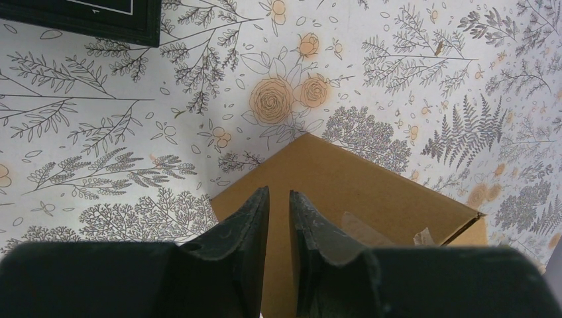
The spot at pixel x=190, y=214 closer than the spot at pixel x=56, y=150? No
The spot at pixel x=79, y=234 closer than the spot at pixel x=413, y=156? Yes
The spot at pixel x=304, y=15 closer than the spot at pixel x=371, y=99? Yes
